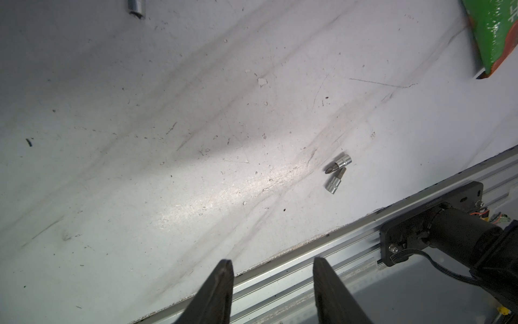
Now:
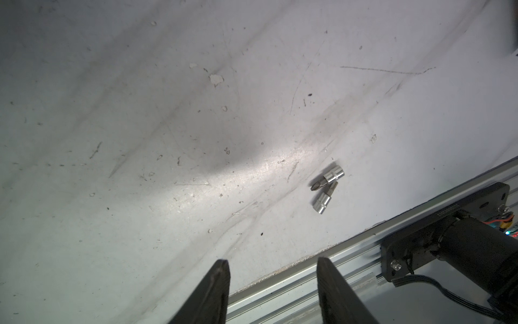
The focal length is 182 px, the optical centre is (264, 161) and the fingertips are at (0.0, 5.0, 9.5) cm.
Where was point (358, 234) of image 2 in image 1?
[361, 218]
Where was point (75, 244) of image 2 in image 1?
[141, 205]
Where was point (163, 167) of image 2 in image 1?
[216, 145]
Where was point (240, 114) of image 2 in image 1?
[276, 108]
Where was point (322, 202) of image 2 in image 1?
[334, 184]
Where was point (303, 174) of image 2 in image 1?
[319, 160]
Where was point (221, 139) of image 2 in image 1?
[261, 126]
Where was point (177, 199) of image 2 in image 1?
[223, 172]
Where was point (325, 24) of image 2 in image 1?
[339, 48]
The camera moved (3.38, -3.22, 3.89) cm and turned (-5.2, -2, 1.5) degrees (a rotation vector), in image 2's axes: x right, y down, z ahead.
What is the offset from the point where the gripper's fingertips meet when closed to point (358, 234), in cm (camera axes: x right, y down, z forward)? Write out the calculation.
Same point in image 1: (361, 218)
Lens distortion: small
With the camera's turn undone = (361, 218) rotated by (5.2, 2, -1.5) degrees = (368, 199)
Shift in y = 199 - 234 = -35 px
Pixels from centre = 199 - 161 = 38 px
Depth = (focal length · move down - pixels from centre · move ahead) / shift = (182 · (-3.22) - 38 · 3.89) / (-35) = (-586.04 - 147.82) / (-35) = -733.86 / (-35) = 21.0 cm
Right of the camera ≈ 10.9 cm
Down from the camera ≈ 7.9 cm
From the fingertips = (right, down, depth) - fingertips = (10.9, 7.9, 21.0) - (0.0, 5.0, 9.5) = (10.9, 2.9, 11.5) cm
Between the fingers? no
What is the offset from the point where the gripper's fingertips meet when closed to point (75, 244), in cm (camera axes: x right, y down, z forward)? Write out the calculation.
Same point in image 1: (141, 205)
Lens distortion: small
With the camera's turn undone = (141, 205) rotated by (5.2, 2, -1.5) degrees = (153, 190)
Shift in x = 153 - 75 = 78 px
Pixels from centre = 153 - 264 = -111 px
Depth = (focal length · move right - pixels from centre · move ahead) / shift = (182 · 3.38 - (-111) · 3.89) / 78 = (615.16 - (-431.79)) / 78 = 1046.95 / 78 = 13.4 cm
Right of the camera ≈ -14.0 cm
Down from the camera ≈ 5.8 cm
From the fingertips = (right, down, depth) - fingertips = (-14.0, 5.8, 13.4) - (0.0, 5.0, 9.5) = (-14.0, 0.8, 3.9) cm
Between the fingers? no
